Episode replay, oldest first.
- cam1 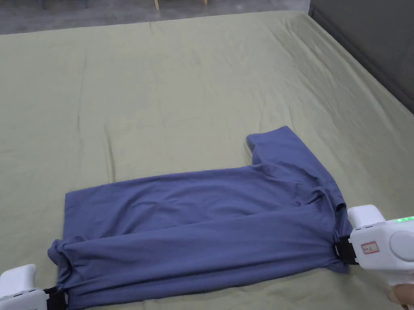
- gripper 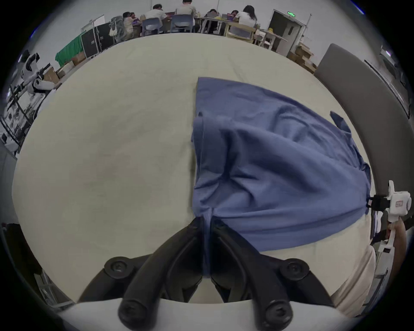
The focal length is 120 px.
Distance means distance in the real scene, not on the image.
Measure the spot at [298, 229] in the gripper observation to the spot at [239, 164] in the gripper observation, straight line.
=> 5.3 inches.
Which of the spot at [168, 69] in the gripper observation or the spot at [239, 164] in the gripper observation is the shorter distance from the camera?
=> The spot at [239, 164] in the gripper observation.
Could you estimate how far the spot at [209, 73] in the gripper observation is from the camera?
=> 8.9 inches.
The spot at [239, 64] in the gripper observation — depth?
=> 11.2 inches.
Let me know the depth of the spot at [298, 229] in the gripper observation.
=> 5.2 inches.
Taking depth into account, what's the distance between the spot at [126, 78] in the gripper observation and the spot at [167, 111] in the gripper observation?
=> 7.3 inches.
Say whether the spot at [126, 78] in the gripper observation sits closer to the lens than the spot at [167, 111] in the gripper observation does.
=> No.
